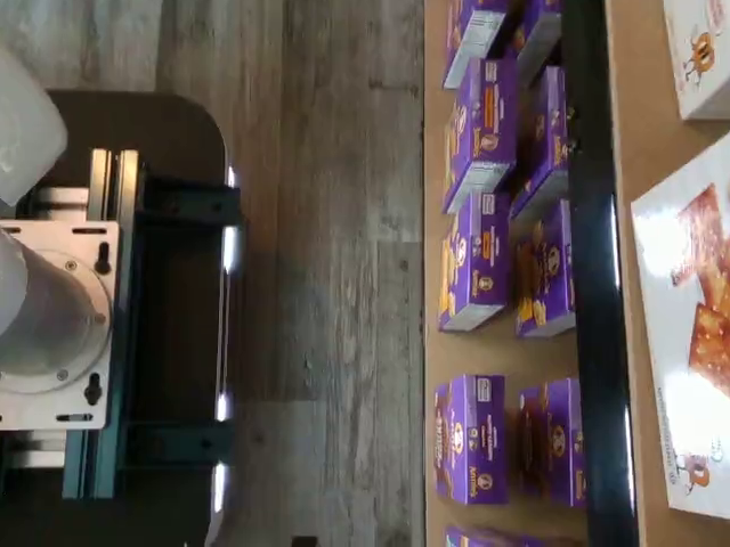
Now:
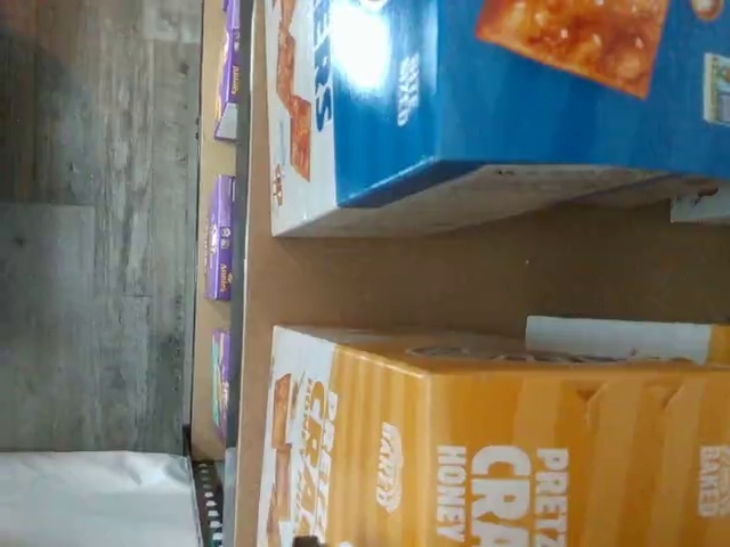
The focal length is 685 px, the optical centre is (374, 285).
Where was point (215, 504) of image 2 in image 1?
out of view
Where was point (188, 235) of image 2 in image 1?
[412, 424]
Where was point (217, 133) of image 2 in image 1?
[444, 326]
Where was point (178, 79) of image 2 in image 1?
[399, 275]
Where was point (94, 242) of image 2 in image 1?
[325, 434]
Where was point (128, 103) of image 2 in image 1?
[355, 299]
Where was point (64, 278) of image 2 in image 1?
[298, 472]
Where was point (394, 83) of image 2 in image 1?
out of view
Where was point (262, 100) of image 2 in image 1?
[649, 364]
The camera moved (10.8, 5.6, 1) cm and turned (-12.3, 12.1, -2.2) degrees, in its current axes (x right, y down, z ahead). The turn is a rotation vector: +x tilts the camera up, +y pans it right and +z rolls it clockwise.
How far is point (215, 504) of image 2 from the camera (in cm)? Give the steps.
Match in image 1: out of view, so can't triangulate
Estimated depth ≈ 74.8 cm
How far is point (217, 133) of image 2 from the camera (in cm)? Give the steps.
Match in image 1: (444, 326)
Lens distortion: small
Without the rotation = (444, 326) rotated by (12.3, -12.1, 2.2) degrees = (299, 177)
Parallax in x = 299 - 217 = 82 px
Pixels from centre = 299 - 374 = -75 px
Depth = (focal length * move right - pixels from centre * move ahead) / parallax = (685 * 10.8 - (-75) * 1) / 82 = (7398 - (-75)) / 82 = 7473 / 82 = 91.1 cm
